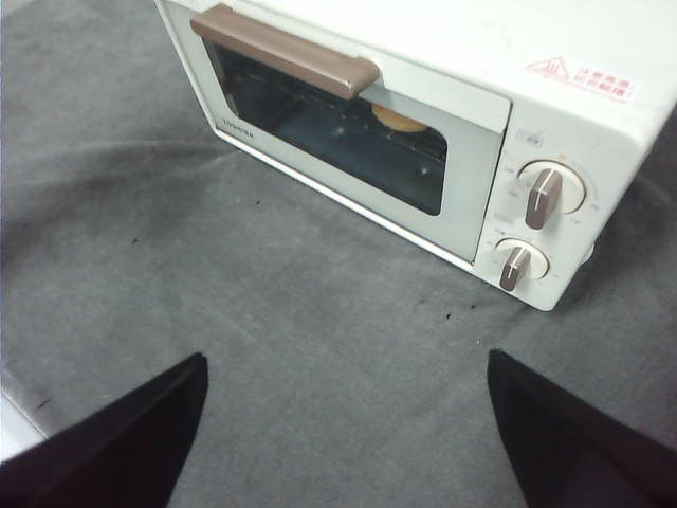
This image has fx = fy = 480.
Is the point at 132,361 more than 700 millimeters from where the picture was taken? Yes or no?
No.

What's the 3D distance the point at 268,201 to the point at 459,292 (millimeters)? Just the number.
209

Which is nearer to us in this shot, the point at 86,209 or the point at 150,92?
point at 86,209

Which one is closer up, the point at 268,201 or the point at 459,292?
point at 459,292

Which one is closer to the lens, the point at 60,153 or the point at 329,285, in this image?
point at 329,285

